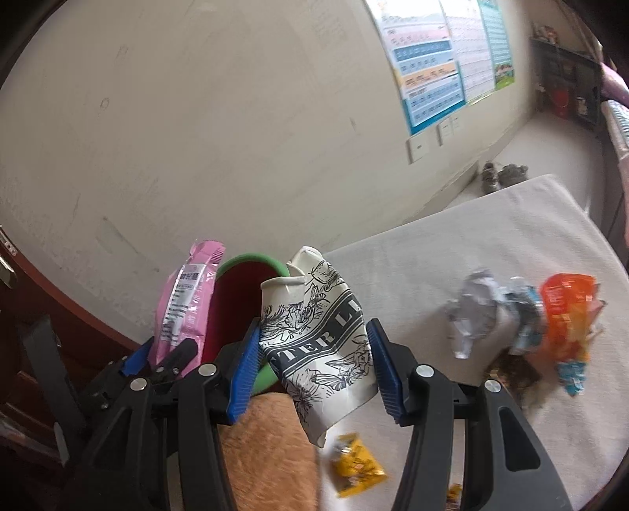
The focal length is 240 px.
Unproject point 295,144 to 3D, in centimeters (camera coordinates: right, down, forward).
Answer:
(-4.0, -25.4, 46.4)

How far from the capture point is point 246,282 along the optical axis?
1.376 ft

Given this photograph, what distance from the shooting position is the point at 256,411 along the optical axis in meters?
0.212

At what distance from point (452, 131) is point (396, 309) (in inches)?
31.50

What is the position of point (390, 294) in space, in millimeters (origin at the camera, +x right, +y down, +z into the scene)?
(100, 39, 307)

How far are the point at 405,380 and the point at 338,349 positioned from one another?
1.50 inches

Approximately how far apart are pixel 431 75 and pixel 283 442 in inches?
36.50

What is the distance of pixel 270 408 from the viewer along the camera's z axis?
21.7 centimetres

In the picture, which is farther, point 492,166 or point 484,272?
point 492,166

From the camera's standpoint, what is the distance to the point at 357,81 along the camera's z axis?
42.7 cm

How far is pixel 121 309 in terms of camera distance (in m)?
0.456

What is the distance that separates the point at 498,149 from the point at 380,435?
1.455 m

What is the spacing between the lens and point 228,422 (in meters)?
0.062

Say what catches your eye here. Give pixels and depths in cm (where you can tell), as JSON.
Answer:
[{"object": "small yellow wrapper", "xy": [354, 463], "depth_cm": 16.9}, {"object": "pale grey cloth", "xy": [472, 243], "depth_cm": 29.7}, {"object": "orange snack packet", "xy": [566, 310]}]

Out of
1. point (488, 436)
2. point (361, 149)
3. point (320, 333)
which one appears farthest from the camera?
point (361, 149)

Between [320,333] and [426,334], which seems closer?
[320,333]

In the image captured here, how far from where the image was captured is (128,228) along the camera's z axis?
0.368 m

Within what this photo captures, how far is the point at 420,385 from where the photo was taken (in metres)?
0.069
